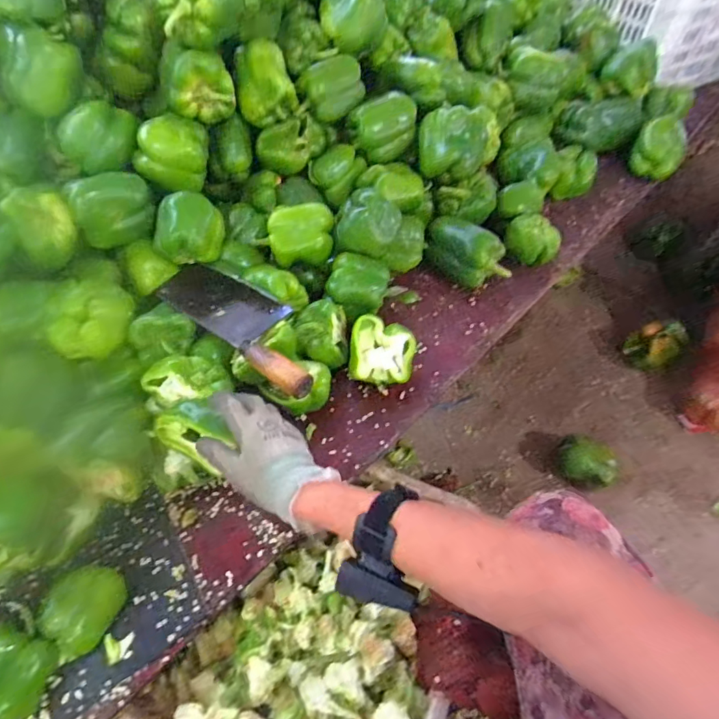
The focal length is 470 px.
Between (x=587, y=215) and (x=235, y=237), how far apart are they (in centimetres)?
62.1

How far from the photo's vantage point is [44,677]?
17.63 inches

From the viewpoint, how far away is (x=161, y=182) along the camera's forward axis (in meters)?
0.664

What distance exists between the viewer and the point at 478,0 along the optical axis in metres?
0.835

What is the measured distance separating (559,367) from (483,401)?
0.695 feet

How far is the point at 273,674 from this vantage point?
47.8cm

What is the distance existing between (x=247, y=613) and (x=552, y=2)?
1.367 m

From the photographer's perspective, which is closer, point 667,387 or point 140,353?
point 140,353

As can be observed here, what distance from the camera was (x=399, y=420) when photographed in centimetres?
62.1

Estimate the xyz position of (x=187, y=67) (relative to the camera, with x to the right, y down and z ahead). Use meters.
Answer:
(-0.229, -0.386, 0.625)

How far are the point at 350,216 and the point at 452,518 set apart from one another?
17.21 inches

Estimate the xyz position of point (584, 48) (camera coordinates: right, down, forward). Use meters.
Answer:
(0.490, -0.681, 1.075)

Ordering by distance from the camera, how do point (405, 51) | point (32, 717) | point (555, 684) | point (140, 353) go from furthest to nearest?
point (405, 51) > point (140, 353) > point (32, 717) > point (555, 684)

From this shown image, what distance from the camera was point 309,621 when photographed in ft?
1.681

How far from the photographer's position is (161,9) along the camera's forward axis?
0.585 meters

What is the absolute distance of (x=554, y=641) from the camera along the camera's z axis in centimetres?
31.4

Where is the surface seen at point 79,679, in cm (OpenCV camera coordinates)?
(-28.2, 32.1, 45.3)

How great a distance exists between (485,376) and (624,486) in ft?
1.134

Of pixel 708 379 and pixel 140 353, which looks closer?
pixel 140 353

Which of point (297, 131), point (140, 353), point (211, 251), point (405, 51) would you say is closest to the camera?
point (140, 353)

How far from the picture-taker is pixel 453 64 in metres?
0.835

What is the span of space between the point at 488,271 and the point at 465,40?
0.452 metres

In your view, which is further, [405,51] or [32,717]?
[405,51]
